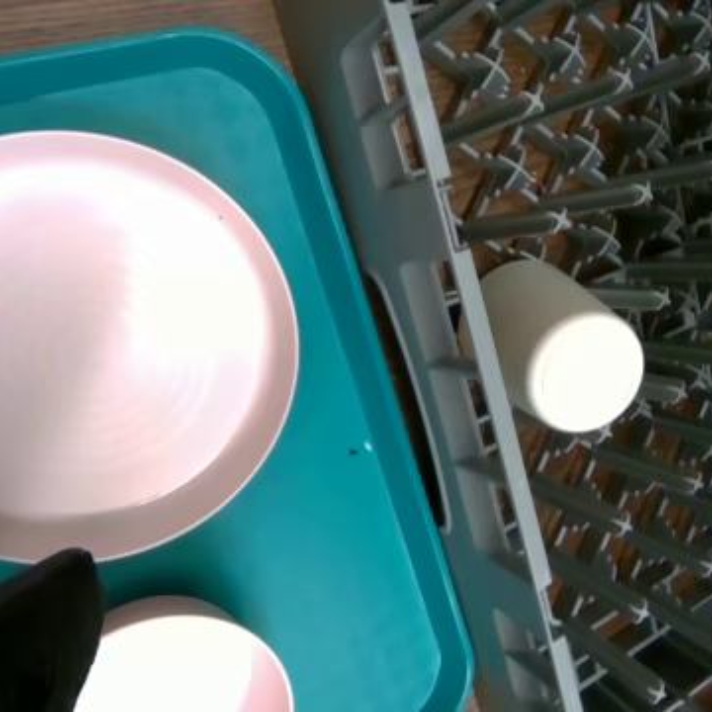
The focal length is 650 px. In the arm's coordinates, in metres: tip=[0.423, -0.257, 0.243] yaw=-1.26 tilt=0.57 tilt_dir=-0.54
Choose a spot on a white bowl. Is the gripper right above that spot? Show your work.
White bowl: at (56, 353)
Where the gripper would land: (193, 382)
Error right in the picture ≈ -0.059 m
Error up in the picture ≈ 0.016 m
Picture right, in the arm's axes = (cos(yaw), sin(yaw)) = (cos(-1.26), sin(-1.26)) = (0.306, -0.952)
Picture up, in the arm's axes = (-sin(yaw), cos(yaw)) = (0.952, 0.306)
Move = error right × picture right + error up × picture up = -0.059 × (0.306, -0.952) + 0.016 × (0.952, 0.306) = (-0.003, 0.061) m
New position = tip + move = (0.423, -0.257) + (-0.003, 0.061) = (0.420, -0.196) m
Length of the move = √((-0.003)² + 0.061²) = 0.061 m
Lined up (within 0.02 m)? 0.061 ≥ 0.02, so no
